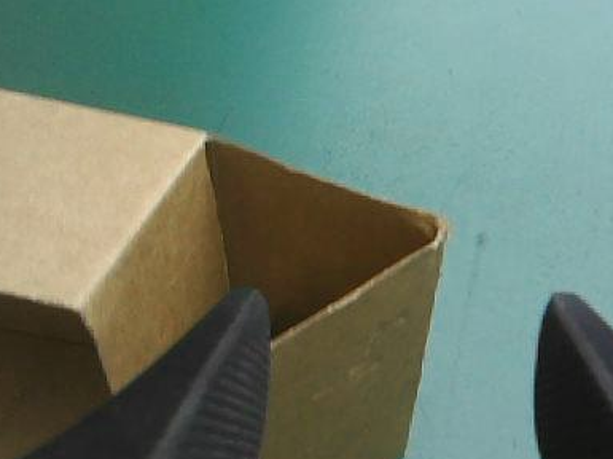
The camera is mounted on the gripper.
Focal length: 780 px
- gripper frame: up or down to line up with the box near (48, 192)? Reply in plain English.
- In the gripper's frame, the vertical direction toward the box near (48, 192) is down.
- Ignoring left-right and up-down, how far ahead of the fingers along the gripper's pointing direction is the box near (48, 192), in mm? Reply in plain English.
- Along where the gripper points, the separation between its tips and the box near (48, 192) is 146 mm.
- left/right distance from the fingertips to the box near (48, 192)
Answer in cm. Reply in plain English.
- In the left-right direction, the box near (48, 192) is displaced from the claw by 12.1 cm left.
